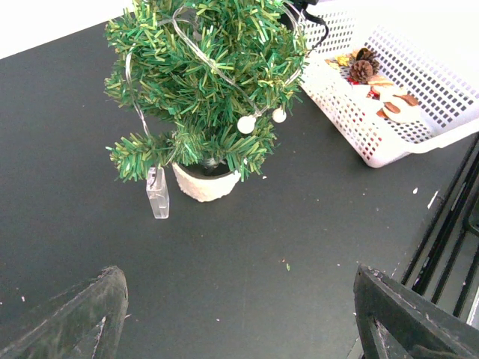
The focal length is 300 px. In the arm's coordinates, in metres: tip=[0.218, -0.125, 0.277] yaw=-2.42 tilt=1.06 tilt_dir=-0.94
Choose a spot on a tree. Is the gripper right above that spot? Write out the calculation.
Tree: at (177, 89)
Spot straight below the gripper: (205, 353)
Offset right in the picture ≈ -0.045 m
Offset up in the picture ≈ 0.173 m
Picture right, in the arm's axes = (cos(yaw), sin(yaw)) = (cos(-2.42), sin(-2.42)) = (-0.751, -0.661)
Picture up, in the arm's axes = (-sin(yaw), cos(yaw)) = (0.661, -0.751)
Move = offset right · picture right + offset up · picture up = -0.045 · (-0.751, -0.661) + 0.173 · (0.661, -0.751) = (0.148, -0.100) m
Goal = tip + move = (0.218, -0.125) + (0.148, -0.100) = (0.366, -0.225) m
Length of the move = √(0.148² + (-0.100)²) = 0.179 m
Lined up (within 0.02 m)? 0.179 ≥ 0.02, so no
